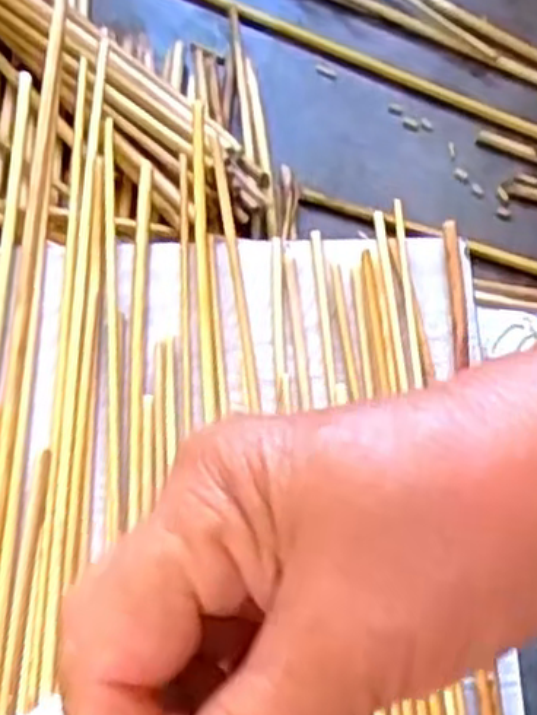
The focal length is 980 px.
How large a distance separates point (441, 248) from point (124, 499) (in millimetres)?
177

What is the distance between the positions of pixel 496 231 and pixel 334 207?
0.138 meters

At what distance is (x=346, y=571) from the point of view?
0.165 metres

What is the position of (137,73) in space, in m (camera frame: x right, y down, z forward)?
(-0.101, -0.222, 0.793)

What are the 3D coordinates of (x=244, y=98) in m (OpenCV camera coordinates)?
(-0.019, -0.226, 0.874)

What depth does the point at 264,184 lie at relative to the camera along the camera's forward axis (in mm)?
808

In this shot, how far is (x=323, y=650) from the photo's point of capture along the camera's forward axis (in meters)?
0.163

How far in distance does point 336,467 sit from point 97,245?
0.285 m

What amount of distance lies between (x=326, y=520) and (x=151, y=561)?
0.033m

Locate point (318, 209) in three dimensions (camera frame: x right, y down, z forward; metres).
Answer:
(0.043, -0.122, 0.822)

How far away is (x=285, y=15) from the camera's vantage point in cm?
92.8

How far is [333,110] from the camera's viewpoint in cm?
86.4

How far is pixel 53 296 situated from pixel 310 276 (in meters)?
0.110

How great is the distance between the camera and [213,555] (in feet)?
0.577

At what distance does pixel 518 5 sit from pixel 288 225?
1.119ft

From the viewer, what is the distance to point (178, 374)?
406 millimetres

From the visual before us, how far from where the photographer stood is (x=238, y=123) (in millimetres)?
846

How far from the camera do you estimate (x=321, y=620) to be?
0.164 meters
